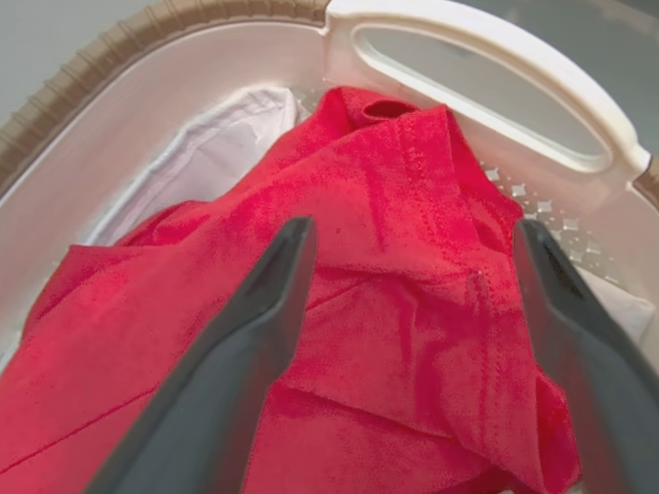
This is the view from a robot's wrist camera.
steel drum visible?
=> no
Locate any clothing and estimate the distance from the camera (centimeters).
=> (400,313), 16.1 centimeters
